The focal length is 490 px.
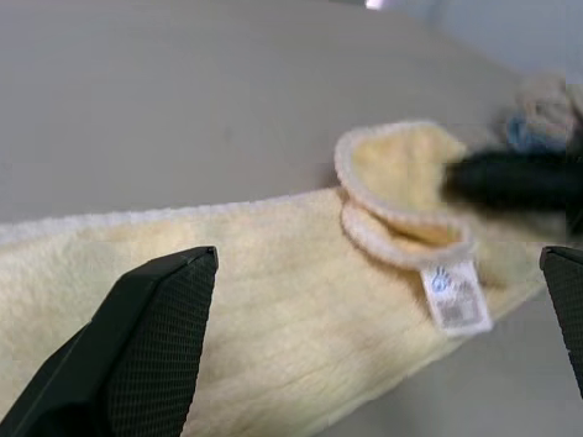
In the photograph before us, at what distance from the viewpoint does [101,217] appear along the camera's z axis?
0.662 feet

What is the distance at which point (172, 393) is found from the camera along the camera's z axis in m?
0.080

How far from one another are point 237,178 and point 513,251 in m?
0.166

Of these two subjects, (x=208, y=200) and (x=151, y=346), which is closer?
(x=151, y=346)

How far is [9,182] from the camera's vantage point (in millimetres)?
217

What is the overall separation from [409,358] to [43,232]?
0.152 meters

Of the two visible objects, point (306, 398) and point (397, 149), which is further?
point (397, 149)

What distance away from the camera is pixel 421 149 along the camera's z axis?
0.309m

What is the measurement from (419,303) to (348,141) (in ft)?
0.347

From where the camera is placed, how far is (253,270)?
8.32 inches

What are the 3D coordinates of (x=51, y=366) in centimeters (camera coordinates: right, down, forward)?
(-3.2, 2.0, 6.6)

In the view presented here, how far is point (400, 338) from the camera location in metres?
0.212

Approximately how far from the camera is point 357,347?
0.201 m

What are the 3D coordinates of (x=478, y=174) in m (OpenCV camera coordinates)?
(0.109, -0.026, 0.278)

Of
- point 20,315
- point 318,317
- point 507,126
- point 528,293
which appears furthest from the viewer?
point 507,126

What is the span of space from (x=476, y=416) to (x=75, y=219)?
0.587 feet

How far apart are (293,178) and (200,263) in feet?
0.626

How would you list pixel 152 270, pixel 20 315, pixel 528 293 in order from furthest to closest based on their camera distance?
pixel 528 293 → pixel 20 315 → pixel 152 270

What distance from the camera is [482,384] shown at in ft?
0.681

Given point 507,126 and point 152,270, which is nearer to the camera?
point 152,270

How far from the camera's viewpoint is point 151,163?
0.257 m

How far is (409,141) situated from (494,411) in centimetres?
17.2

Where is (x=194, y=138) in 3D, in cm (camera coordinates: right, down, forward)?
(-5.6, -4.6, 28.9)
